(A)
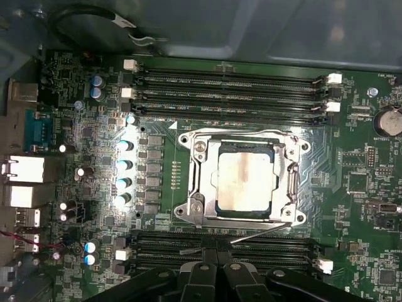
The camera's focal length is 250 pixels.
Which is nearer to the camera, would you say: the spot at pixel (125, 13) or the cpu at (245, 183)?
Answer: The spot at pixel (125, 13)
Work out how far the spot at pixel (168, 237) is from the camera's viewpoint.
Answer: 19.2 cm
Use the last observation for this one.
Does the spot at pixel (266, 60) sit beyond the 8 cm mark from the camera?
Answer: Yes
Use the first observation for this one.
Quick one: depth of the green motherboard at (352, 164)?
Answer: 19.8 cm
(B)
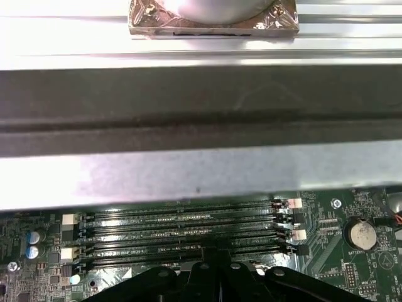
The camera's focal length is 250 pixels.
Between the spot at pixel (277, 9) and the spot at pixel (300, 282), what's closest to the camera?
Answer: The spot at pixel (300, 282)
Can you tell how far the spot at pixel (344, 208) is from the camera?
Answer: 19.0 cm
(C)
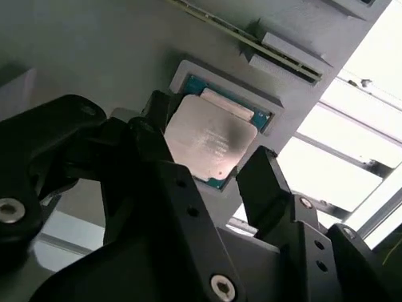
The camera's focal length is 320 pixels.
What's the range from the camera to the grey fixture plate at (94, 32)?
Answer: 15.4 cm
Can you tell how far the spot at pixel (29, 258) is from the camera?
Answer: 6.2 cm
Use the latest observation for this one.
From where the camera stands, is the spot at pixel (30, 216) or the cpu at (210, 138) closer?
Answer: The spot at pixel (30, 216)
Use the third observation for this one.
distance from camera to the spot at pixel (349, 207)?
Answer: 21.6 cm
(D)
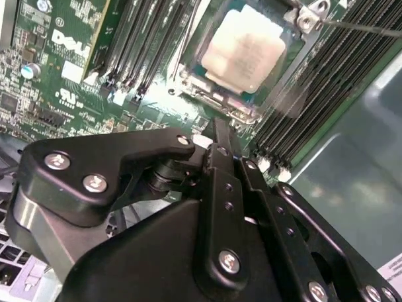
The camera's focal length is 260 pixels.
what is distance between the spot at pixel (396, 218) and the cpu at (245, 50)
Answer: 12.6 cm
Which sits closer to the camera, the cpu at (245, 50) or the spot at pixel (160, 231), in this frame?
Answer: The spot at pixel (160, 231)
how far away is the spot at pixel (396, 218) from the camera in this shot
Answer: 13.2 cm
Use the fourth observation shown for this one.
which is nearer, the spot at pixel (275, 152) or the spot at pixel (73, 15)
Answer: The spot at pixel (73, 15)
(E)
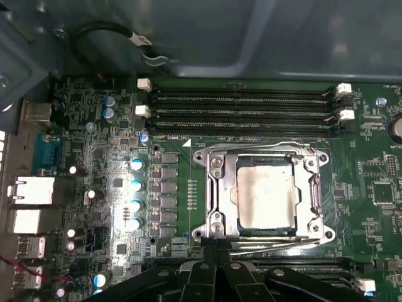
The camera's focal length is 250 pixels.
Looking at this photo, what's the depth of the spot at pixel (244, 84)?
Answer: 19.9 cm
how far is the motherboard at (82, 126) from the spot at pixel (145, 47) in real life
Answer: 7.7 cm
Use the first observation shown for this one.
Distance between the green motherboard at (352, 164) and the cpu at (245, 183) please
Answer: 9.0 cm
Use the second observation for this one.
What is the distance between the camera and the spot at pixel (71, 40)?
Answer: 22.1 cm
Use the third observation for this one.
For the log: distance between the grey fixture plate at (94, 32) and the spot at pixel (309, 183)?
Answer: 15.5 cm
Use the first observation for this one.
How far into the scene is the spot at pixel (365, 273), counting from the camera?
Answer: 19.9 cm
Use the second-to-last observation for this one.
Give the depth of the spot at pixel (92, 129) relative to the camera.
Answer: 20.6 cm
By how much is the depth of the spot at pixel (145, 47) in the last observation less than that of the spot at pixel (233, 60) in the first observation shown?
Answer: 3.1 cm
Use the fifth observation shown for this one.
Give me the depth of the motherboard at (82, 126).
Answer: 19.0 cm
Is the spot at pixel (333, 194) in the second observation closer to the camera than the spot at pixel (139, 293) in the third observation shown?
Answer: No
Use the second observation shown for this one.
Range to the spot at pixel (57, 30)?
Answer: 22.1 cm
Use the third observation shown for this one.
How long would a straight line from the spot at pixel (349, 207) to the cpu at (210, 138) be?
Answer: 11.6 cm
